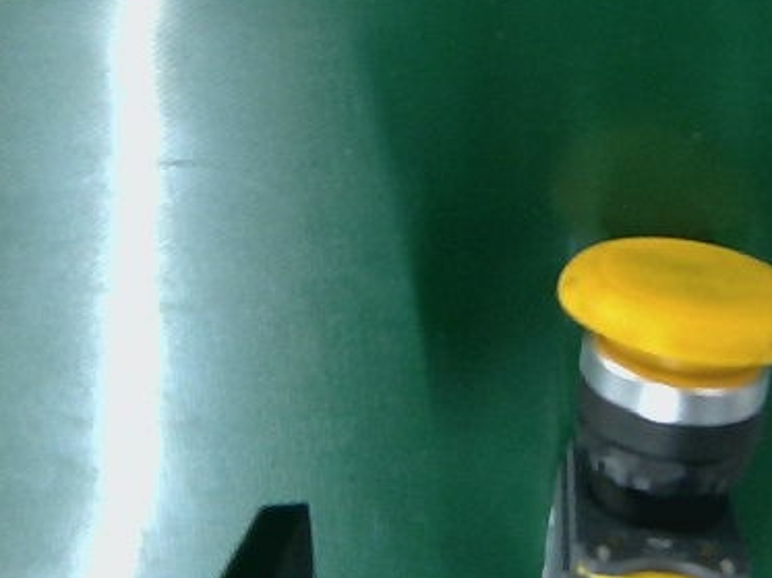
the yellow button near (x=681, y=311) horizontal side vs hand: right
